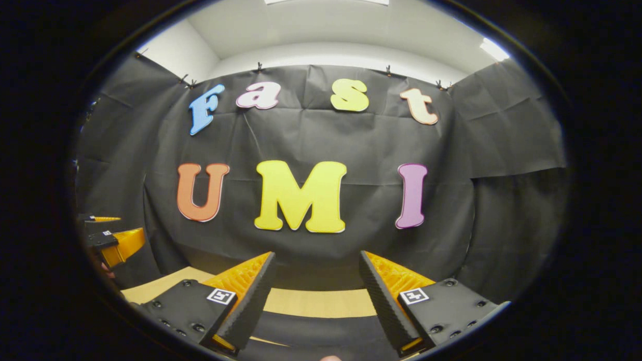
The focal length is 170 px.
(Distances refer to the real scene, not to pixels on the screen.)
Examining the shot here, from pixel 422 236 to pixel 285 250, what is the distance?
705mm

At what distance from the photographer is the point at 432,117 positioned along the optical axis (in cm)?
77.6

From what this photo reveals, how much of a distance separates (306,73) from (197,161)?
2.682 ft

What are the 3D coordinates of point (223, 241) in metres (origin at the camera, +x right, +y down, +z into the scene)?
(-0.462, 0.326, 0.637)

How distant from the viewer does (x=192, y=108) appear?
70.7cm

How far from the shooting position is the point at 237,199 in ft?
2.216

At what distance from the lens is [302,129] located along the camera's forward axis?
73.6cm

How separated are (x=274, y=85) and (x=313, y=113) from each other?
31.1cm

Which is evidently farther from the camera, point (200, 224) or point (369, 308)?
point (200, 224)

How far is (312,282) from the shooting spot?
25.78 inches

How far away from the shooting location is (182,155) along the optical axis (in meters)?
0.671

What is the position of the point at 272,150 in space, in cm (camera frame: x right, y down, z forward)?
(-22.0, -15.5, 71.8)

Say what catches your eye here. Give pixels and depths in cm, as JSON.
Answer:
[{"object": "table", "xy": [322, 302], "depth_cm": 48.3}]

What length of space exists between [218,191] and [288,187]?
0.343 meters

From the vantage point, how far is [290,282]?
644 mm

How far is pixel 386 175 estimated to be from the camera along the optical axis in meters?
0.738
